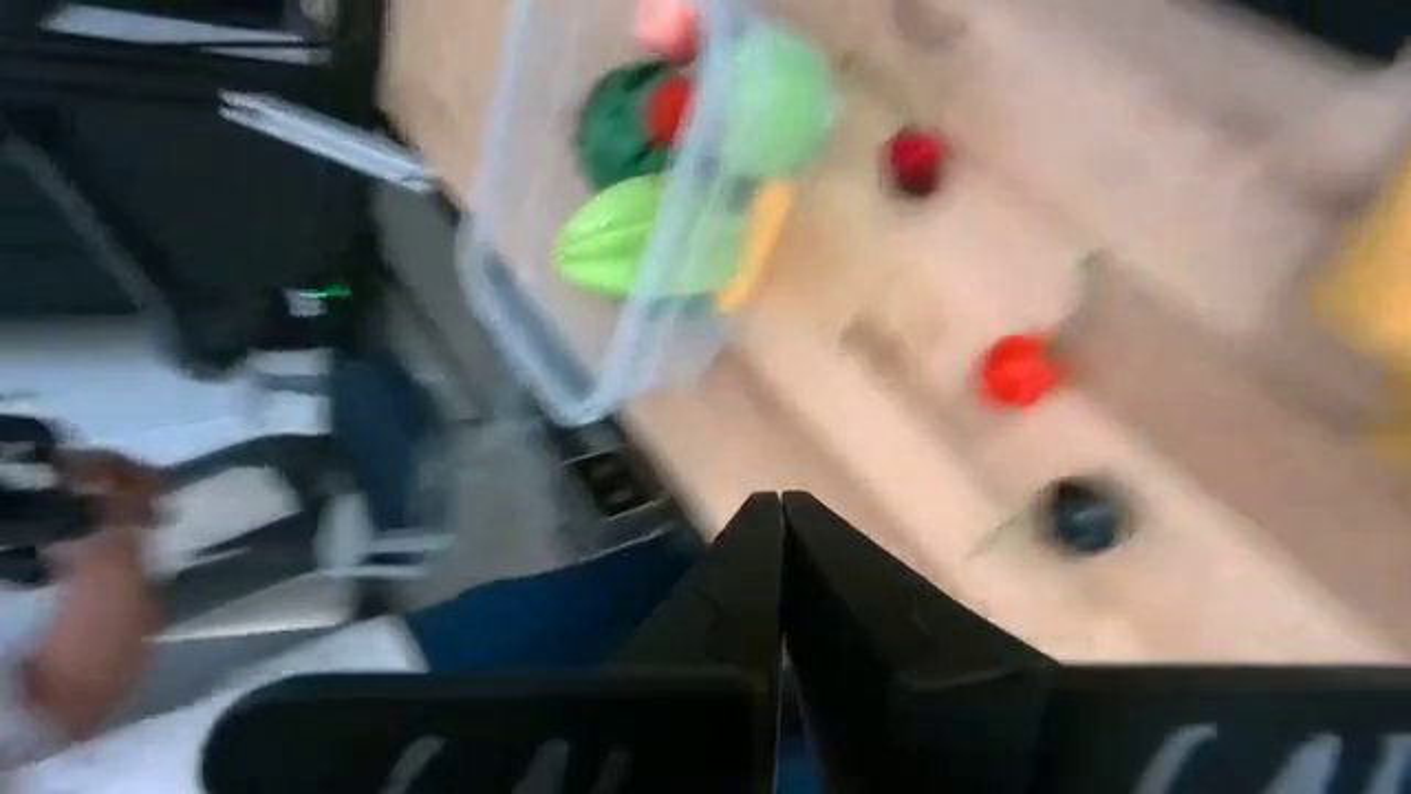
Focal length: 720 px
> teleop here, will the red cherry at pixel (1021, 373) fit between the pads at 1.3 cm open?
no
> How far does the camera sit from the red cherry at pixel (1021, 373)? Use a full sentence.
Along the camera's viewing axis, the red cherry at pixel (1021, 373) is 0.223 m out.
